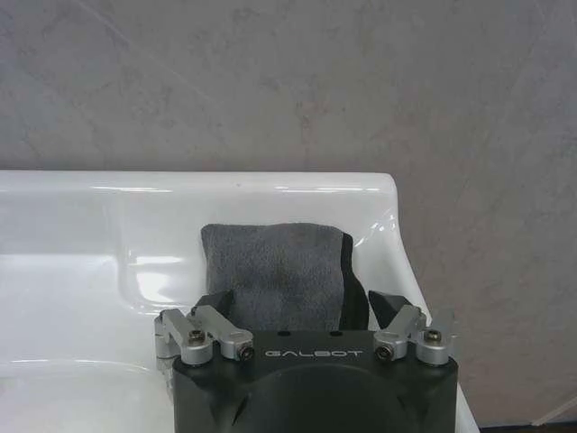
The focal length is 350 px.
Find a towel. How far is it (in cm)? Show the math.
Location: (275, 265)
Endpoints: (206, 278), (354, 276)
Span in pixels = sqrt((354 - 206)^2 + (278 - 276)^2) = 148 px
Physical span: about 9.6 cm
Distance = focal length * physical span / span in pixels = 350 * 9.6 / 148 = 22.7 cm
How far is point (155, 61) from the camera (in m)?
0.23
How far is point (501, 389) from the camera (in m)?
0.67
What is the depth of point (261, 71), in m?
0.24
